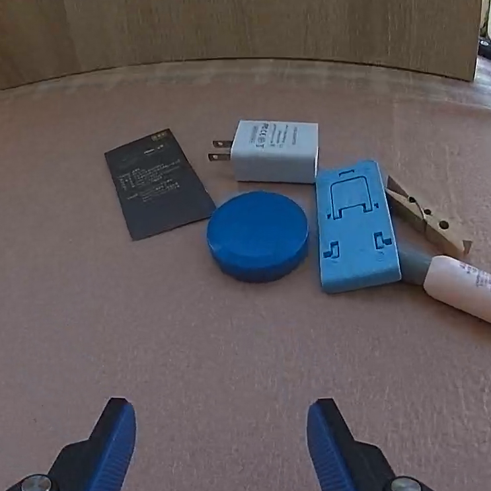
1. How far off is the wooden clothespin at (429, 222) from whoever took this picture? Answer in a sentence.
Its depth is about 7.0 inches.
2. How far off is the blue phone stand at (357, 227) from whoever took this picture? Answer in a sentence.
Its depth is about 7.2 inches.
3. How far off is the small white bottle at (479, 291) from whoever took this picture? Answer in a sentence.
Its depth is about 5.9 inches.
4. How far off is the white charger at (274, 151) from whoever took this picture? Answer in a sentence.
Its depth is about 8.1 inches.
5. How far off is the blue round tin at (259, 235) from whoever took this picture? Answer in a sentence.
Its depth is about 7.5 inches.
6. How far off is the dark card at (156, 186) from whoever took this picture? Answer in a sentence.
Its depth is about 9.4 inches.
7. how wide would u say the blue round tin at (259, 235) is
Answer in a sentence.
I'd say 1.9 inches.
